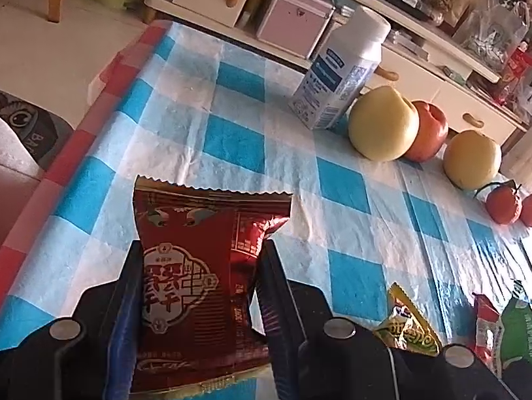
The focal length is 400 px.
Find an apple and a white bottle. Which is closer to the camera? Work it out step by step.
Apple: pixel (431, 131), depth ≈ 42.3 cm
White bottle: pixel (342, 72), depth ≈ 37.3 cm
Compare the depths: 37.3 < 42.3
Closer to the camera: white bottle
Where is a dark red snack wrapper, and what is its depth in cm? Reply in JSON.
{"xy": [193, 281], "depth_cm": 11.0}
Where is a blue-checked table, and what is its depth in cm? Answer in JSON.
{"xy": [270, 150], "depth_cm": 36.1}
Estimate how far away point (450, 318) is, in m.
0.282
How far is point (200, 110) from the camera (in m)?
0.368
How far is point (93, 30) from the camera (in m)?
1.313
